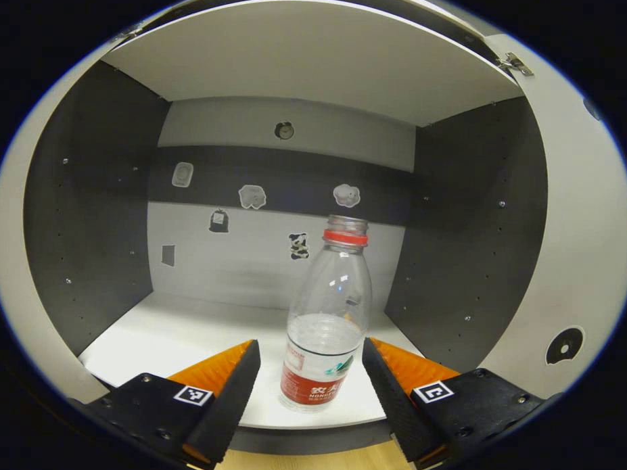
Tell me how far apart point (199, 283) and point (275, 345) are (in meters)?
0.199

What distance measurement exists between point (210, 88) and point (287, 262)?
39.4cm

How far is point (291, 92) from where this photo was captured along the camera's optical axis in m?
0.298

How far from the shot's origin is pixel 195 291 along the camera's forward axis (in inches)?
14.35

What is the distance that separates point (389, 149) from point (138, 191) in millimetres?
466

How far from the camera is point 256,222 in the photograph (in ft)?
1.172

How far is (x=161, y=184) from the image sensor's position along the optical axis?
12.37 inches

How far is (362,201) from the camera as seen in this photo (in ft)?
1.232

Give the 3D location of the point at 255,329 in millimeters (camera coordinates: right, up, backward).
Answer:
(-96, -176, -315)

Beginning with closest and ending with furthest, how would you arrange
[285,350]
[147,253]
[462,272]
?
1. [462,272]
2. [285,350]
3. [147,253]

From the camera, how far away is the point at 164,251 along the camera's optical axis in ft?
1.114

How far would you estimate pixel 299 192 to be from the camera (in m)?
0.357

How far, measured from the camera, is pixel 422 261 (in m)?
0.329

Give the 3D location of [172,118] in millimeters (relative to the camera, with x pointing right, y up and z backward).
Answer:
(-268, 258, -290)

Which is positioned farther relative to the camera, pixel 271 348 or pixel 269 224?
pixel 269 224

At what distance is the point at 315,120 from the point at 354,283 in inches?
13.21

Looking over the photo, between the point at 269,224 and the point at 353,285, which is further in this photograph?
the point at 269,224

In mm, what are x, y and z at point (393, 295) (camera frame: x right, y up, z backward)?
(164, -138, -402)

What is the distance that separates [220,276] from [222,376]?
308mm

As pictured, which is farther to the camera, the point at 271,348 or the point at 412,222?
the point at 412,222

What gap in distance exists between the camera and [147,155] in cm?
27.7

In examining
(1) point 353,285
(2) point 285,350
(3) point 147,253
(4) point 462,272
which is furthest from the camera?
(3) point 147,253

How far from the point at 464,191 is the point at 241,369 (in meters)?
0.328
